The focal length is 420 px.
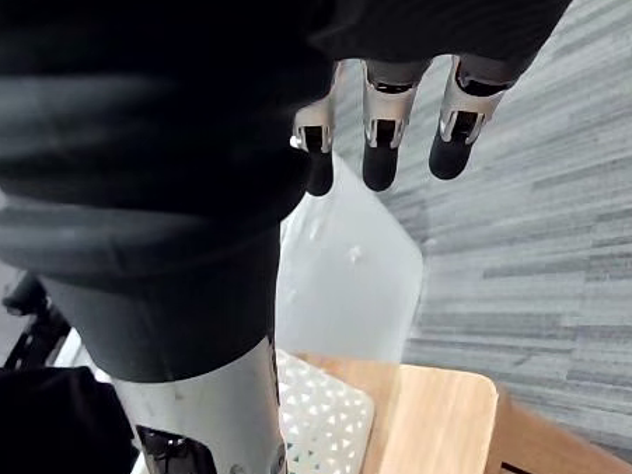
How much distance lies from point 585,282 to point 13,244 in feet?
2.65

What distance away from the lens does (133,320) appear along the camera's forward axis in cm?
6.5

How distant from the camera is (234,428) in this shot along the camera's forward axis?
8.1 cm

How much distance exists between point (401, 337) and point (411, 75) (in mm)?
938

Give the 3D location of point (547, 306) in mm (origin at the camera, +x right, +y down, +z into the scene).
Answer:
(410, 123, 724)

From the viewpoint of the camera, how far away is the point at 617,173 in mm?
750

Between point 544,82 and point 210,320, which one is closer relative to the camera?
point 210,320

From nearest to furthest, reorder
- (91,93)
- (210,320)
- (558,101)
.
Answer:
(91,93), (210,320), (558,101)

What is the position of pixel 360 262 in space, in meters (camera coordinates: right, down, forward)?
(0.110, 0.064, 1.022)

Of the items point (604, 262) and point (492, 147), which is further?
point (492, 147)

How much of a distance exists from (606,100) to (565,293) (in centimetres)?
42.3

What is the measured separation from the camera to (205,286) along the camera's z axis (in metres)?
0.07

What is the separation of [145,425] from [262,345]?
0.03 metres

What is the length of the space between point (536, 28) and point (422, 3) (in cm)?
3.0

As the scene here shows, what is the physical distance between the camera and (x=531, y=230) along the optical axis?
2.734ft

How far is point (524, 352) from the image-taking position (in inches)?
27.93

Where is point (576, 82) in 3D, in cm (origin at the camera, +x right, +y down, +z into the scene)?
(57.3, -33.7, 94.9)

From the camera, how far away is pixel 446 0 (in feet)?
0.23

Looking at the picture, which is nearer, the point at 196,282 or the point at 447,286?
the point at 196,282

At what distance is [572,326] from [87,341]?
2.522ft

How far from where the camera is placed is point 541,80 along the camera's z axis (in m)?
1.05

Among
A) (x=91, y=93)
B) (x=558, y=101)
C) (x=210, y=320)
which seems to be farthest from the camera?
(x=558, y=101)

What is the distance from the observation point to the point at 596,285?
67.5 cm
